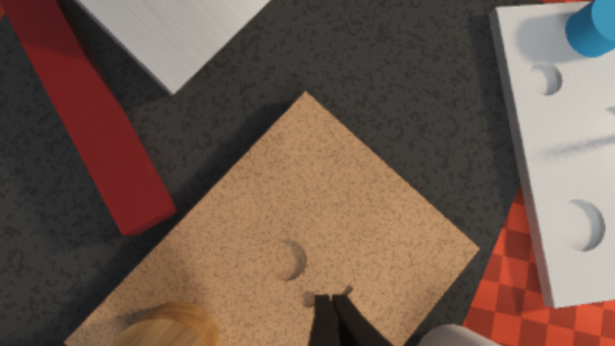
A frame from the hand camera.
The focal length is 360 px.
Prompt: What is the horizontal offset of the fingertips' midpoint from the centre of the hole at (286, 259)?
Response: 2 cm

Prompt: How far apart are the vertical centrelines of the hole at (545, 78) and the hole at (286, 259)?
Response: 22 cm

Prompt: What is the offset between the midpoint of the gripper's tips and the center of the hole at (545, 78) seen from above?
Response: 22 cm

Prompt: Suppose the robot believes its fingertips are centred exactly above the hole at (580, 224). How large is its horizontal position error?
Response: 19 cm

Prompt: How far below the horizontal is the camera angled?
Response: 79°

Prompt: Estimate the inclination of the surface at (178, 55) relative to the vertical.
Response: 62°

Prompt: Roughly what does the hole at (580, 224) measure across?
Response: 4 cm

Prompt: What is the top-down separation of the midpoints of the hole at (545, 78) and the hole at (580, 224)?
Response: 11 cm

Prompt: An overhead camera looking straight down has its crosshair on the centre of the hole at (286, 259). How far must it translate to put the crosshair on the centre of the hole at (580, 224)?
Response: 20 cm

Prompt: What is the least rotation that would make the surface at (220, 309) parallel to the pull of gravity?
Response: 89°

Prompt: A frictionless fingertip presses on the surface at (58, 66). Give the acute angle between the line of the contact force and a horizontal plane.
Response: 90°

